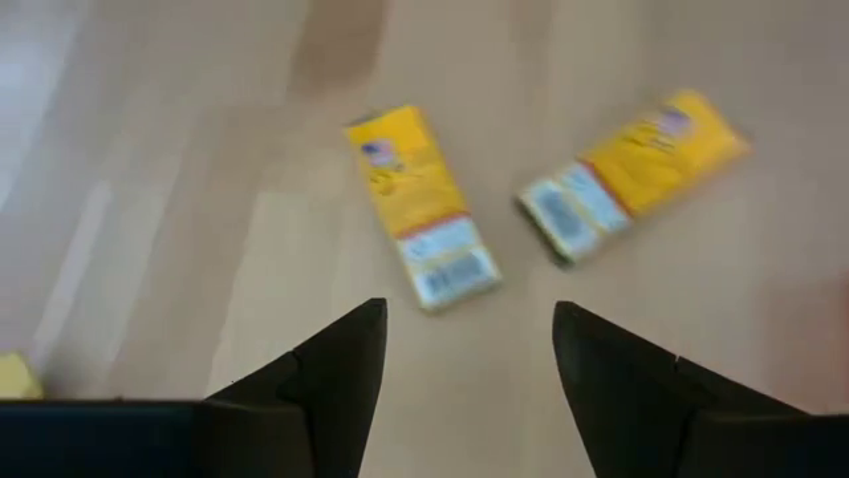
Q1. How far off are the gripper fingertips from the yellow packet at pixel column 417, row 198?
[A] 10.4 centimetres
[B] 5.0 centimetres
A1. [A] 10.4 centimetres

